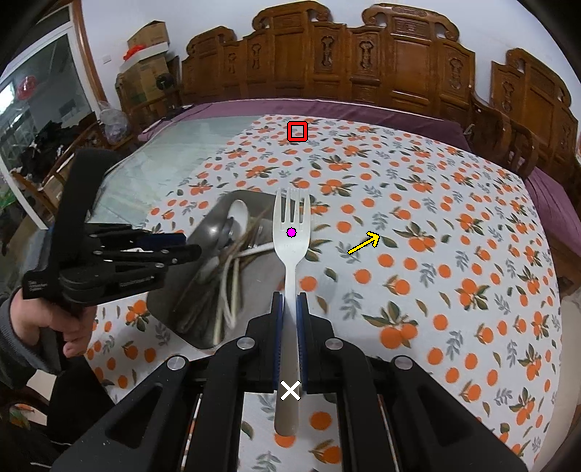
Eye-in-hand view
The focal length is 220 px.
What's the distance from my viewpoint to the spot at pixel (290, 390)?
Roughly 89 mm from the viewpoint.

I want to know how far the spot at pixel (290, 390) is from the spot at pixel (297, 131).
Estimated: 585 mm.

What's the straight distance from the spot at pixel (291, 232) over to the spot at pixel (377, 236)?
They're about 184 mm apart.

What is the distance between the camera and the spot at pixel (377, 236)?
I'd say 297 mm.

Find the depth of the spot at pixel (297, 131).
541 mm from the camera.

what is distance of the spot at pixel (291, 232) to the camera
The spot at pixel (291, 232) sits about 161 mm away.

